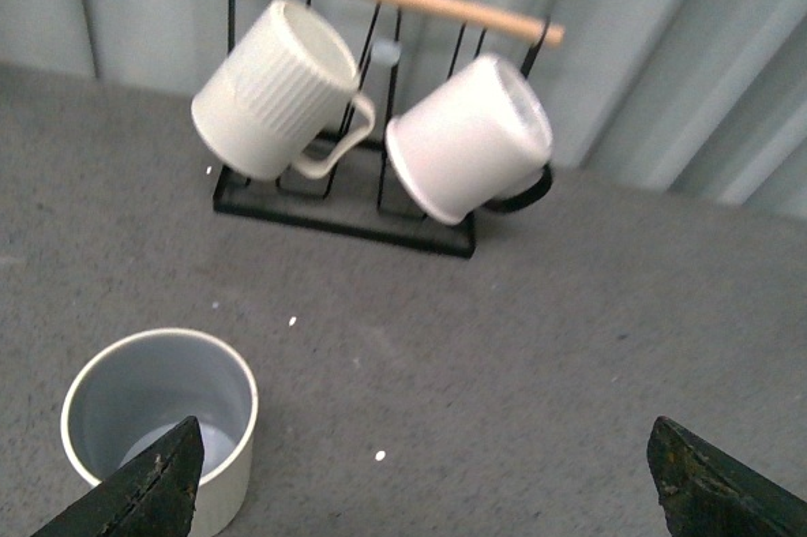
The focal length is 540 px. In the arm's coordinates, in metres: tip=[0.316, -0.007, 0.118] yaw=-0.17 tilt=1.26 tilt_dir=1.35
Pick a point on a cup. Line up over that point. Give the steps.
Cup: pixel (291, 75)
Where the gripper would land: below the picture
Offset right in the picture ≈ -0.049 m
Offset up in the picture ≈ 0.282 m
Picture right, in the arm's axes = (cos(yaw), sin(yaw)) = (cos(-0.17), sin(-0.17)) = (0.986, -0.169)
Picture up, in the arm's axes = (-sin(yaw), cos(yaw)) = (0.169, 0.986)
Move = offset right · picture right + offset up · picture up = -0.049 · (0.986, -0.169) + 0.282 · (0.169, 0.986) = (-0.001, 0.286) m
Target = tip + move = (0.316, -0.007) + (-0.001, 0.286) = (0.315, 0.279) m
Distance to move = √((-0.001)² + 0.286²) = 0.286 m
Lined up before moving (within 0.02 m)? 0.286 ≥ 0.02, so no
